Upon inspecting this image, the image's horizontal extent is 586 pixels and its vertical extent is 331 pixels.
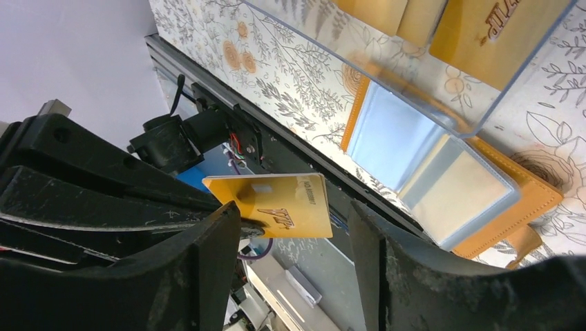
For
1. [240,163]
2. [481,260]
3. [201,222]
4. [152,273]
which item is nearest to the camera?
[152,273]

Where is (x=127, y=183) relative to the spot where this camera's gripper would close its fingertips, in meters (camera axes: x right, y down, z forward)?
(-0.086, -0.011, 0.004)

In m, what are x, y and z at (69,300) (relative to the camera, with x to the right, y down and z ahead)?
(-0.033, 0.019, 0.043)

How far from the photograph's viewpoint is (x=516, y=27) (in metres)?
0.150

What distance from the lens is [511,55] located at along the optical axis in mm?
157

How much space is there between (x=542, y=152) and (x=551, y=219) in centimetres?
5.0

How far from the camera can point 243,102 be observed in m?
0.441

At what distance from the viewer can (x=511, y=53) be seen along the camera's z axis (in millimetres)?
157

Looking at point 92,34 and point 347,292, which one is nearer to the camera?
point 347,292

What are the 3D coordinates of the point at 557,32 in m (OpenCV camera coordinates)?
(0.131, -0.069, 0.148)

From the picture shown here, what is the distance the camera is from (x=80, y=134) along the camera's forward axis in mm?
145

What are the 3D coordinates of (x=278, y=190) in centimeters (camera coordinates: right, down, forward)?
(-0.8, 1.0, 13.9)

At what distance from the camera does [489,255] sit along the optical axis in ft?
0.809

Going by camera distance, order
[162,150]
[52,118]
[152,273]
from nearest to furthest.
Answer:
1. [152,273]
2. [52,118]
3. [162,150]

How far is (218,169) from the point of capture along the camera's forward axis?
0.699 m

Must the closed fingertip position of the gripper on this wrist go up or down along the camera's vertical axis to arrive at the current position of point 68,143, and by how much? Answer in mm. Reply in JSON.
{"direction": "up", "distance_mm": 30}

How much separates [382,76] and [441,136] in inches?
2.60

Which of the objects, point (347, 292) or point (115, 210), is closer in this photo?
point (115, 210)

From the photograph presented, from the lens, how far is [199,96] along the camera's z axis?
0.540 metres

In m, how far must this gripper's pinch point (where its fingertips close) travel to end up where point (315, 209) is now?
0.014

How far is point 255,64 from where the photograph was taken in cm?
36.9

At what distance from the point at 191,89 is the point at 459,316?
572mm

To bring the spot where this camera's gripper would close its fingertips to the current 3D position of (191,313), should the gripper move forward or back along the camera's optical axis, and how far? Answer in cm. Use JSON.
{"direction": "back", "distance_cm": 6.9}

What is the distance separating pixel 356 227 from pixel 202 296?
6.9 cm

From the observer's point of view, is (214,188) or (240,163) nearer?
(214,188)

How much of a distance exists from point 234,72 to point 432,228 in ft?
1.052

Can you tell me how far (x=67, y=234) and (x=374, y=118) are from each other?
0.728 feet
